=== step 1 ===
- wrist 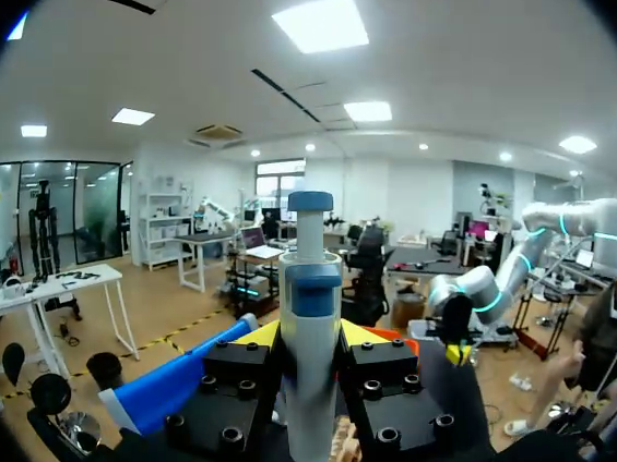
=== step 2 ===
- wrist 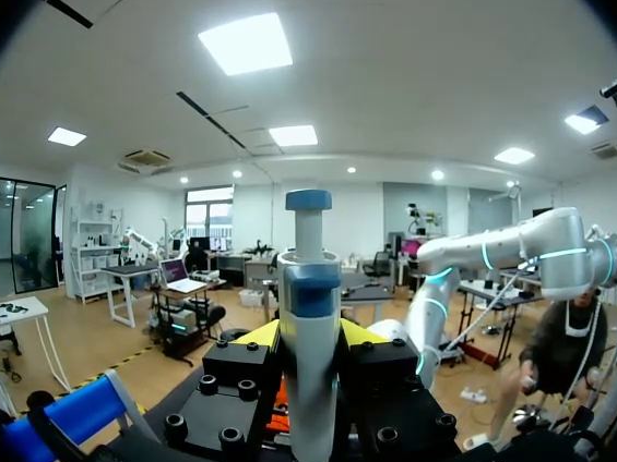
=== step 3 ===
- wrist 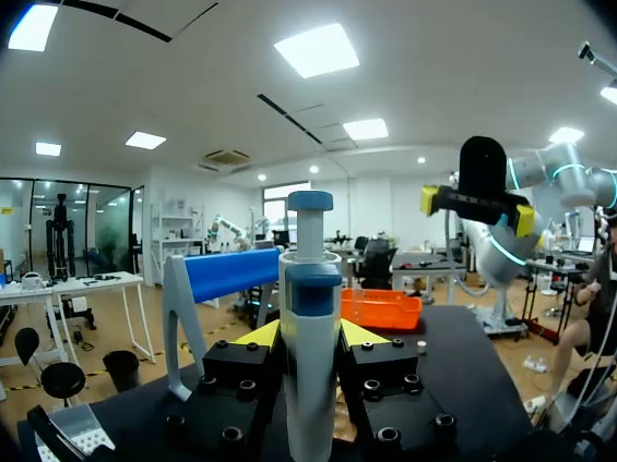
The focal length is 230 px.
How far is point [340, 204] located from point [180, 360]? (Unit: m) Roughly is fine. Just about 4.9 meters.
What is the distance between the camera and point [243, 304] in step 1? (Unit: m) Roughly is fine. Estimated at 2.5 meters.
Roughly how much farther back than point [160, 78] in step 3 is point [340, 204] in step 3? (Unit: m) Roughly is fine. Point [340, 204] in step 3 is farther by 4.1 meters.
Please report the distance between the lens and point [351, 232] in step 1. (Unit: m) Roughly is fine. About 2.8 meters from the camera.
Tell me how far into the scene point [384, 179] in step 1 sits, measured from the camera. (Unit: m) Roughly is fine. I'd say 5.1 meters.
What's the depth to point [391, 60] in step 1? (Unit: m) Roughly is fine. 1.6 meters, roughly.
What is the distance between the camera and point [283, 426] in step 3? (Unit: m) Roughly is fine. Approximately 0.3 meters.
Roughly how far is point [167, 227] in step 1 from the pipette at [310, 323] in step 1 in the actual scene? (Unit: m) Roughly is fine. The distance is about 4.8 meters.
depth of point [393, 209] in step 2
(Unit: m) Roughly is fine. Close to 5.2 meters.
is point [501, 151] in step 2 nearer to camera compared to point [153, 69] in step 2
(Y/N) N
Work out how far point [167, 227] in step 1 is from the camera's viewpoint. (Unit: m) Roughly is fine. Approximately 4.0 meters.
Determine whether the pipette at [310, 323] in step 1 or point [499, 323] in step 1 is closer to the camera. That's the pipette at [310, 323] in step 1.
